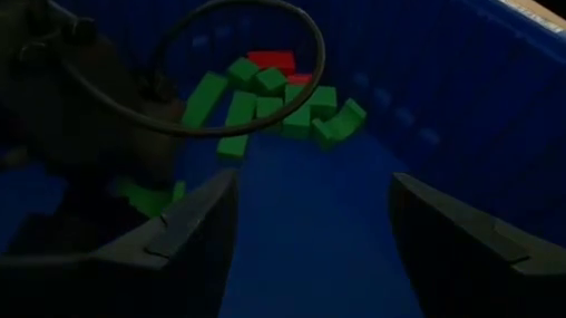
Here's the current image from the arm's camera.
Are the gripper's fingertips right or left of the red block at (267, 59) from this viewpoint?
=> right
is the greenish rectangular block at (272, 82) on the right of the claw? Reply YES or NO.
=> NO
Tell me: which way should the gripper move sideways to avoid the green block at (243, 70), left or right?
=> right
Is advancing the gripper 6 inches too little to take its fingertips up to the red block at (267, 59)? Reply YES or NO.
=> YES
